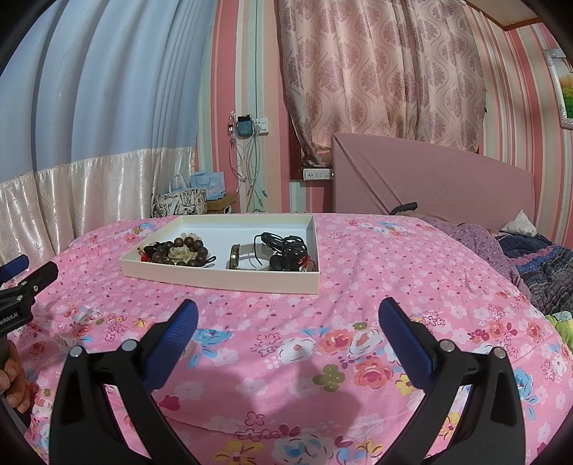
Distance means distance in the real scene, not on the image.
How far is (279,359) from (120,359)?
0.510 feet

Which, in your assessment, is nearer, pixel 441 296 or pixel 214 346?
pixel 214 346

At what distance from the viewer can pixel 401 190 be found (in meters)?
1.063

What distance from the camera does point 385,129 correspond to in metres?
1.053

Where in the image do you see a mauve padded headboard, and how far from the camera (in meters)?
(430, 186), 1.051 meters

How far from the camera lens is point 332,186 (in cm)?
115.8

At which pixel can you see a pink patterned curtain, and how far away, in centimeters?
(380, 68), 89.1 centimeters

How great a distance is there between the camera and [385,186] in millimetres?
1063

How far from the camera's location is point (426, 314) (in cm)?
21.4

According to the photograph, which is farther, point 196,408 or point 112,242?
point 112,242

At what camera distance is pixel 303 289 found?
27.6cm

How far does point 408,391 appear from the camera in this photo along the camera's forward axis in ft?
0.419

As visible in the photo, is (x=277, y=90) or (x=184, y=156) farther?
(x=184, y=156)

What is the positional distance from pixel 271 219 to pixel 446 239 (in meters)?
0.414

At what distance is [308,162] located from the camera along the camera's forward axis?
1.163 metres

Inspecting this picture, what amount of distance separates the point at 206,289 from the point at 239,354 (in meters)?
0.128

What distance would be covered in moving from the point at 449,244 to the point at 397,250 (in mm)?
151

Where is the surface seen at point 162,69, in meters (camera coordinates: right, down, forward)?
(-0.493, -0.652, 0.580)

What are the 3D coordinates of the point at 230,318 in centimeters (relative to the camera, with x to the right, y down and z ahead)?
(-6.5, 9.5, 23.3)
